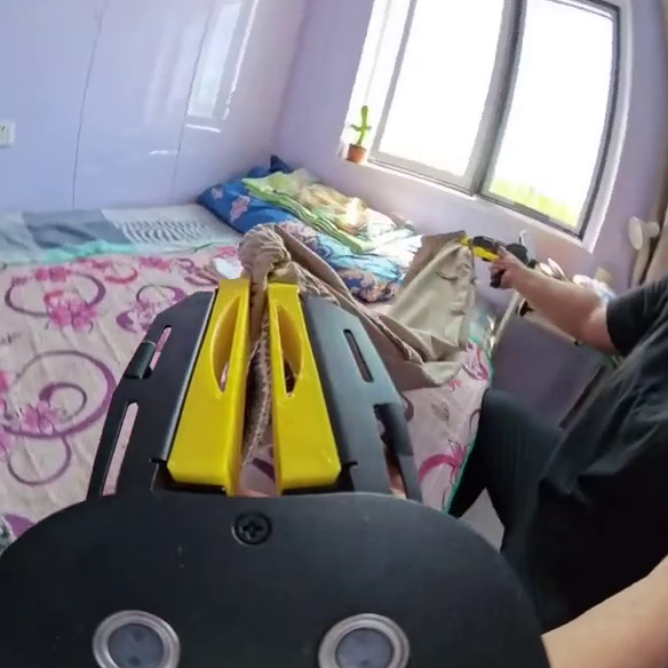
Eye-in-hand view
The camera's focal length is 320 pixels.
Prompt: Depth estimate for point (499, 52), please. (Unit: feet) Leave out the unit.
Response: 4.3

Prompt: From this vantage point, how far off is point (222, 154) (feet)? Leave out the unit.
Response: 5.4

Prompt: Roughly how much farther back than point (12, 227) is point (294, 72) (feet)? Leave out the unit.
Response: 3.3

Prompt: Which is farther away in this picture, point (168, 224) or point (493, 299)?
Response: point (493, 299)

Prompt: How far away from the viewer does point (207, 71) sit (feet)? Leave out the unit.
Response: 4.0

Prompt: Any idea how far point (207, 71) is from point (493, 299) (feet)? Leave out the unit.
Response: 6.7

